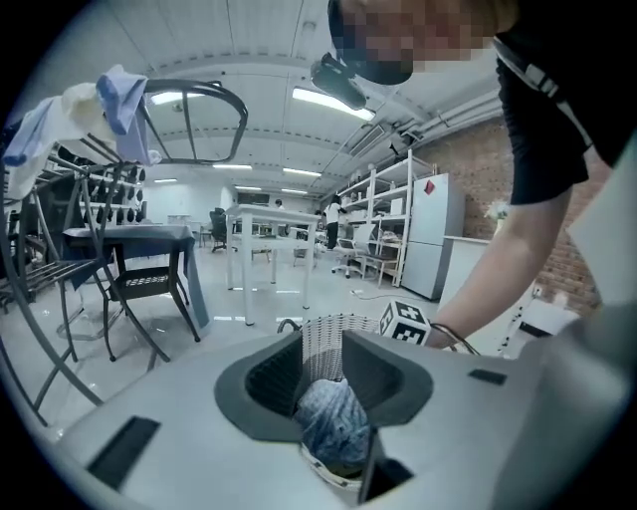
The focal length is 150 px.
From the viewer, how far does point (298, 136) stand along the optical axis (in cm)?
314.3

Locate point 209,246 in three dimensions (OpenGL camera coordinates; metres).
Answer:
(-2.730, 0.261, -3.176)

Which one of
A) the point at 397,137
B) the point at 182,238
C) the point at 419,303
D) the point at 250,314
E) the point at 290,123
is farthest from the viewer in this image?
the point at 290,123

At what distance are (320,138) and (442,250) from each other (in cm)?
372.4

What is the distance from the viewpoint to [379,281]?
1831 mm

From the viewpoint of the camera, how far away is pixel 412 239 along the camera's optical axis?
1.814 meters

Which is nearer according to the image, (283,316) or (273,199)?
(283,316)

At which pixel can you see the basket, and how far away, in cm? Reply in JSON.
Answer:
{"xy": [321, 331], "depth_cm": 47.1}

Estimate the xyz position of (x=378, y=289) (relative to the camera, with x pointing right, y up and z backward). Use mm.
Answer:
(644, -361, -1597)

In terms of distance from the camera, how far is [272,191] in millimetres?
4796

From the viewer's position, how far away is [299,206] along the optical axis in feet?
15.700

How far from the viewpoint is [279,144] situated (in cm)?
355.9

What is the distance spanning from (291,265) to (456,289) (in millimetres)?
1953

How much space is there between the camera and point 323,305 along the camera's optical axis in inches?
47.92

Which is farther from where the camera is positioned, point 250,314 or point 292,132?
point 292,132

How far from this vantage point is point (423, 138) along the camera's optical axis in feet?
6.356

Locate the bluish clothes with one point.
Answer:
[333, 418]

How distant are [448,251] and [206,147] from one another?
6394 mm

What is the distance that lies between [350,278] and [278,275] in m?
0.906
